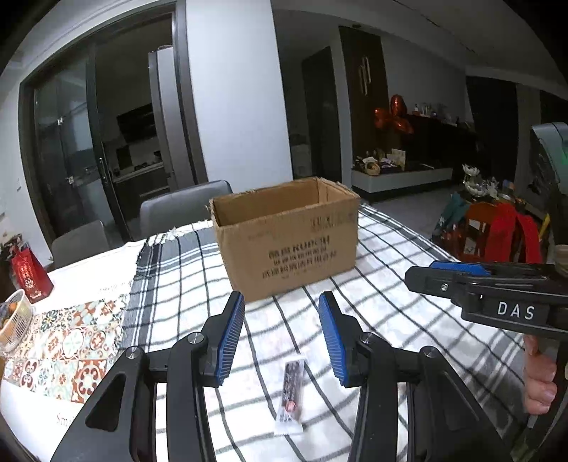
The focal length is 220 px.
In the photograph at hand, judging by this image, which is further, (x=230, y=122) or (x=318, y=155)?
(x=318, y=155)

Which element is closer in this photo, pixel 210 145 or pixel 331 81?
pixel 210 145

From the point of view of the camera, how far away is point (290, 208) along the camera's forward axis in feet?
1.528

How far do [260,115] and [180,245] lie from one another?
1100mm

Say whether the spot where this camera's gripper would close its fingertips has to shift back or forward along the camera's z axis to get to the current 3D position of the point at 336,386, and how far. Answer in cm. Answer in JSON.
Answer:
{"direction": "forward", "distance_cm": 9.2}

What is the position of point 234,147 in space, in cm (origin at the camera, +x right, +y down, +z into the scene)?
(-31.2, -62.1, 132.1)

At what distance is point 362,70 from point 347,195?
258.3 centimetres

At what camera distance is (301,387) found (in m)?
0.227

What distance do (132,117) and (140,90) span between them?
18.15 inches

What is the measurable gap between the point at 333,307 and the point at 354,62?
289.6cm

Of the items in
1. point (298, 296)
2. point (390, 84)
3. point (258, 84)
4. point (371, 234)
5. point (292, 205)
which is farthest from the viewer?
point (390, 84)

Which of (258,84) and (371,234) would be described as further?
(258,84)

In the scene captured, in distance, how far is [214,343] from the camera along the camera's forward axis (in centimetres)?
7.9

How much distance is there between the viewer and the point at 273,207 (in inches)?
17.82

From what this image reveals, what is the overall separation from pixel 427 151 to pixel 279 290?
134.46 inches

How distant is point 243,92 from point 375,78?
1.954 metres

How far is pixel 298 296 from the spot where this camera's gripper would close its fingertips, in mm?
250

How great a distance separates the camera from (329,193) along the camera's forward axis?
0.432m

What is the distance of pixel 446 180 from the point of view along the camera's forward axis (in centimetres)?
271.7

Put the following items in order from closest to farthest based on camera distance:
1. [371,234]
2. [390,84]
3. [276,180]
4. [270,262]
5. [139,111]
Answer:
[270,262], [371,234], [276,180], [390,84], [139,111]

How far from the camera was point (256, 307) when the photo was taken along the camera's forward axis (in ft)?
1.175

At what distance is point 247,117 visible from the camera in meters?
1.252

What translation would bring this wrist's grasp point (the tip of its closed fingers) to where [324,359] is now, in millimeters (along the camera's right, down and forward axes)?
(58, 124, 129)

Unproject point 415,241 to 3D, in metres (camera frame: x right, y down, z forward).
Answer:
(0.327, 0.000, 0.461)

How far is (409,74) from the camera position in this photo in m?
2.057

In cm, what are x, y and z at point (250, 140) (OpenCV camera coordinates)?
(-20.6, -67.5, 133.4)

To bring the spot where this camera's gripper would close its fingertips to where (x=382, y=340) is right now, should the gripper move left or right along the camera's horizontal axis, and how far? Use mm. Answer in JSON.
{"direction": "right", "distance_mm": 41}
